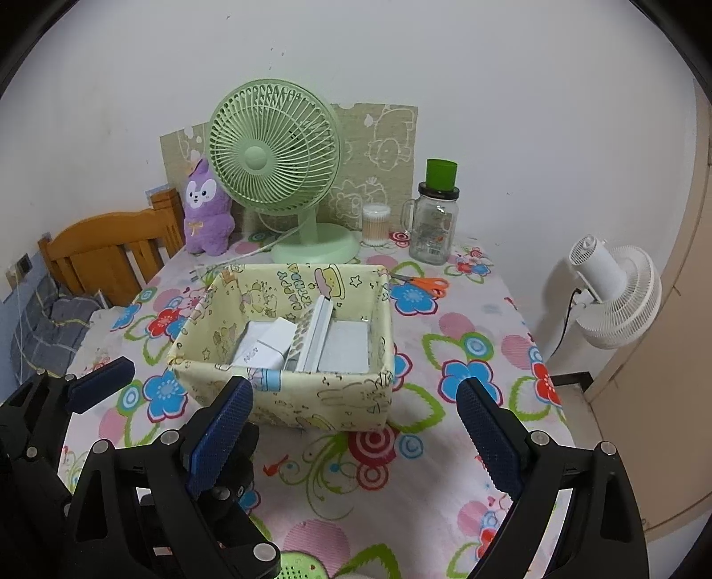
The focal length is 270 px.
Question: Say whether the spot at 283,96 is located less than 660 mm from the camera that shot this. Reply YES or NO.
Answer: YES

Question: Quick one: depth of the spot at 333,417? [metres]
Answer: Close to 0.22 m.

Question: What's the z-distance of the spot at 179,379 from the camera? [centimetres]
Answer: Its depth is about 21 cm.

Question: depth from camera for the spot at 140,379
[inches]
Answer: Somewhere near 11 in.

